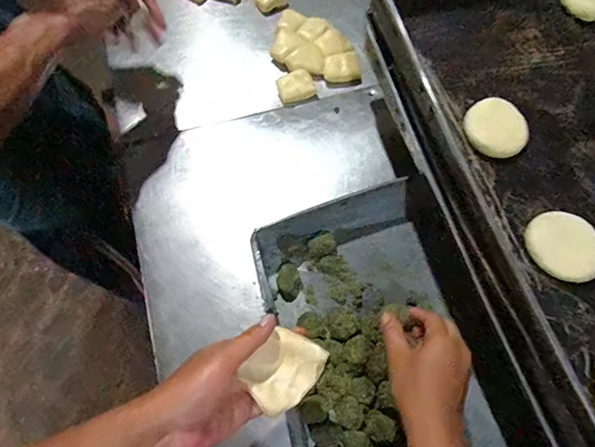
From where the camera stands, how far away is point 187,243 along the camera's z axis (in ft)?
2.028

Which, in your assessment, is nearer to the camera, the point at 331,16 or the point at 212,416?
the point at 212,416

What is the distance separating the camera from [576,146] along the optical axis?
0.492 metres

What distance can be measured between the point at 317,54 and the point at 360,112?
0.391 feet

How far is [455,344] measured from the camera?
43.2 centimetres

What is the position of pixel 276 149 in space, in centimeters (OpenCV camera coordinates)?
(-3.3, -11.3, 66.8)

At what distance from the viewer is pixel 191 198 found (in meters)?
0.638

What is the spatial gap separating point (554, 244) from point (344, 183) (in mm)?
302

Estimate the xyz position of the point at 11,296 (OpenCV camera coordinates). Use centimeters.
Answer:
(-96.9, 24.6, 148.1)

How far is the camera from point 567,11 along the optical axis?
573 millimetres

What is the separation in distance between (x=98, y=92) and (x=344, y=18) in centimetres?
46.8

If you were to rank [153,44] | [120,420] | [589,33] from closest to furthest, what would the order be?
[120,420] → [589,33] → [153,44]

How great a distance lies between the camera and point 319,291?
0.569m

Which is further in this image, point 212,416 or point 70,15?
point 70,15

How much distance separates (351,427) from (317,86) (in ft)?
1.615

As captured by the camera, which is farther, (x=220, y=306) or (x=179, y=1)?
(x=179, y=1)

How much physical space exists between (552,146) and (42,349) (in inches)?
59.42

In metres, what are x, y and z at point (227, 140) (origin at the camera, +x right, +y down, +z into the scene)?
(-0.108, -0.127, 0.671)

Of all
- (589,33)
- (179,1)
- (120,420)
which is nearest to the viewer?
(120,420)

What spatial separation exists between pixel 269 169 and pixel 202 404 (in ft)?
1.258

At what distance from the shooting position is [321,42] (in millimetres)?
708

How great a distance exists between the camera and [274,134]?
0.675 m

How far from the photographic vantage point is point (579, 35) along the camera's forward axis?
0.563 metres
